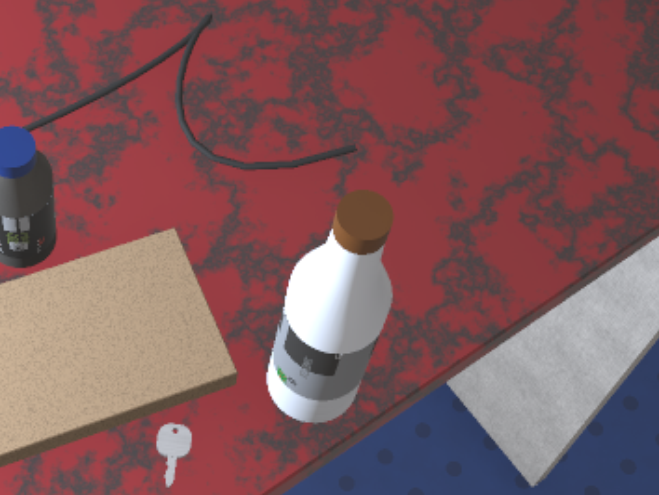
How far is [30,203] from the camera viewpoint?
93.4cm

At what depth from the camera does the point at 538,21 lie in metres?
1.154

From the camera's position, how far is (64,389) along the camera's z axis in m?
0.947

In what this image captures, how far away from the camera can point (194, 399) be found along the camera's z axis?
38.55 inches
